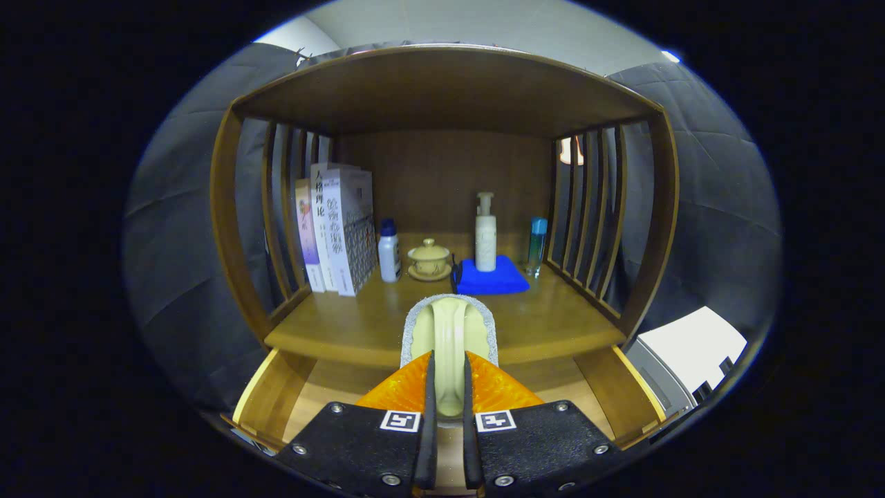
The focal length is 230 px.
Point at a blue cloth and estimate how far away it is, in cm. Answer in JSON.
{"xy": [502, 281], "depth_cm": 41.1}
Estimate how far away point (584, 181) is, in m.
0.350
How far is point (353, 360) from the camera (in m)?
0.232
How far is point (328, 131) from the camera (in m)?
0.353
